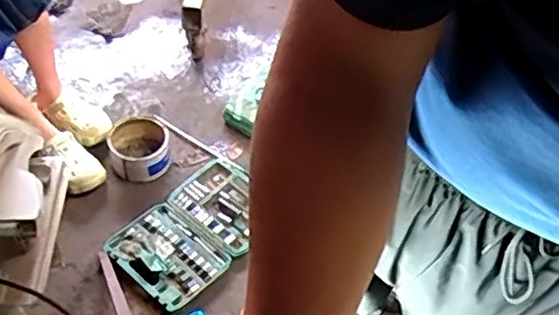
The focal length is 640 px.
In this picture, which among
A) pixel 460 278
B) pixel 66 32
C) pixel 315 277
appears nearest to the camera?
pixel 315 277

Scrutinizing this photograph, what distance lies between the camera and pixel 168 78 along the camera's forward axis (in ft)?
6.507

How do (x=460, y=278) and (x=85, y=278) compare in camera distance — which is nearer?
(x=460, y=278)

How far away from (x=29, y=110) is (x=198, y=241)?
55.8cm

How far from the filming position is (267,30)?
84.95 inches

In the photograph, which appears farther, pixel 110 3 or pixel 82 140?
pixel 110 3

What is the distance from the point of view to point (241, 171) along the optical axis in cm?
168.5

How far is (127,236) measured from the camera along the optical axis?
152.8 centimetres

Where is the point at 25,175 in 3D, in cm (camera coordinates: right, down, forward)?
(-21.1, 1.5, 53.2)

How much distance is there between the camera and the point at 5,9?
1.504 m

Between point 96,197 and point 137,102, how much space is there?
373 mm

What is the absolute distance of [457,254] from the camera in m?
0.591

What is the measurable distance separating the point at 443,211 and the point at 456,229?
23mm

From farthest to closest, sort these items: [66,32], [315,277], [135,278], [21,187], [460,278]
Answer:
[66,32]
[135,278]
[460,278]
[21,187]
[315,277]

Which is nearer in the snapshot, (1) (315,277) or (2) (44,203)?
(1) (315,277)

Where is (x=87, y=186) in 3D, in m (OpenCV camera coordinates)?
(-0.478, 0.071, 1.598)

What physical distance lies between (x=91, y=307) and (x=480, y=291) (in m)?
1.051

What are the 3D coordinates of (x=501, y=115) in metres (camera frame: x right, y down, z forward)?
(0.139, -0.026, 0.404)

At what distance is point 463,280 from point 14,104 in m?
1.340

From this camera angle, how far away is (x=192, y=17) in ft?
6.307

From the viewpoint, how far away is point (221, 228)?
61.30 inches

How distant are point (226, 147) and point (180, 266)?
1.345 ft

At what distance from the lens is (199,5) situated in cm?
194.3
